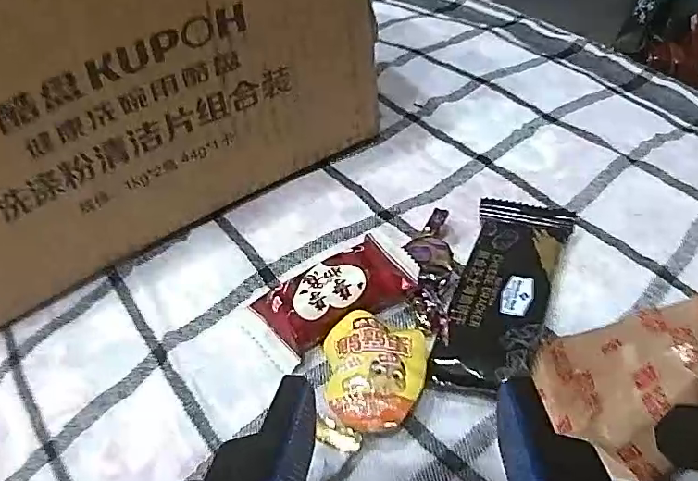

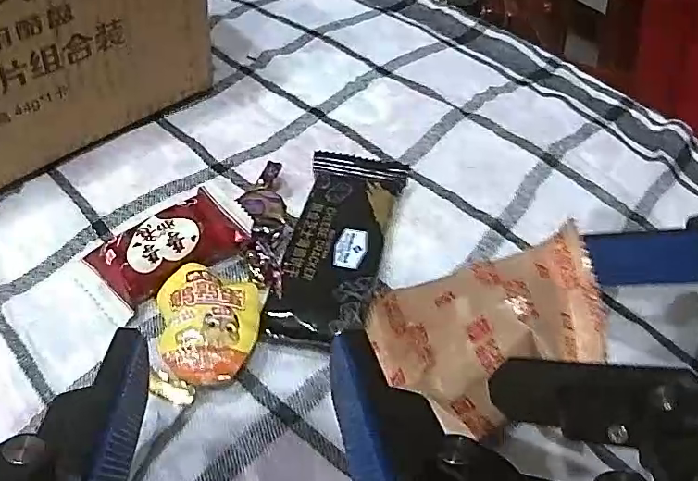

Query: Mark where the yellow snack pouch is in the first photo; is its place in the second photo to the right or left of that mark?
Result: Left.
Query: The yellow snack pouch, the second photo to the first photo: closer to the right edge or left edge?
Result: Right edge.
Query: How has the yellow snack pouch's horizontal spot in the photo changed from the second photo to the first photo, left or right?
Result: Right.
